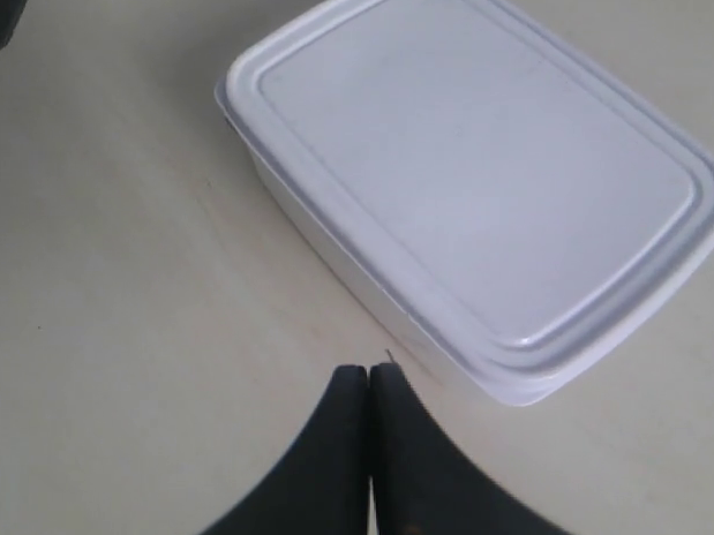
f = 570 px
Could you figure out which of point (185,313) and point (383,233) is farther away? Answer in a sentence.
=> Point (185,313) is the farther one.
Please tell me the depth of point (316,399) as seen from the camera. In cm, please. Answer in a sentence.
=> I'd say 24.8 cm.
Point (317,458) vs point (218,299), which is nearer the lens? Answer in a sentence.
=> I'd say point (317,458).
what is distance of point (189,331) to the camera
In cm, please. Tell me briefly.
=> Estimated at 26.1 cm.
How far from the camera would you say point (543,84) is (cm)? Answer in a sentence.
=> It's 23.4 cm away.
